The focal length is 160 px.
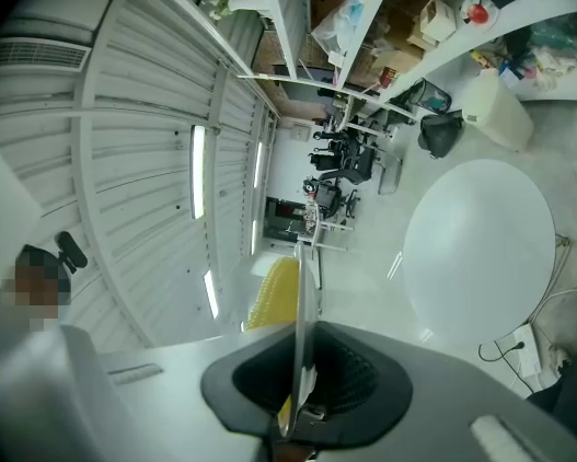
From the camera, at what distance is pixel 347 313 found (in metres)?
2.45

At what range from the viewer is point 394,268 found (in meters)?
1.50

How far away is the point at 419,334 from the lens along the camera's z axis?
0.92 m

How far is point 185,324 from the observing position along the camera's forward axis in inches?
98.70

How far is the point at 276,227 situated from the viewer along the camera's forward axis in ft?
15.84

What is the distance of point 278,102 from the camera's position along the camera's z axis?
3.40 m

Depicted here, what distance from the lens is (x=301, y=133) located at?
14.043ft

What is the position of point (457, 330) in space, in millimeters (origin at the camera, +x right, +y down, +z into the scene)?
(389, 231, 229)

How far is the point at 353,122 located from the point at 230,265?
442.5 cm

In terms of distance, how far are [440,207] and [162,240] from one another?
103.53 inches

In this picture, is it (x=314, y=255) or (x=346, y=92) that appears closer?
(x=346, y=92)

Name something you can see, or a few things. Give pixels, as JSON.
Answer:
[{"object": "plate", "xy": [301, 291]}, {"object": "yellow corn", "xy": [278, 289]}]

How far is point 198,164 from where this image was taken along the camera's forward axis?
1.86 metres

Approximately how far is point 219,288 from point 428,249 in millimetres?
3849

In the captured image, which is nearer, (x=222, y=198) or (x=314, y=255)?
(x=222, y=198)

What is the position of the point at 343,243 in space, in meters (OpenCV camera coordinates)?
(1.193, 0.270, 3.471)

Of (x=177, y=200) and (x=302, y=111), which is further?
(x=302, y=111)

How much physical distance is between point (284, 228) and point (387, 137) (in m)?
3.45
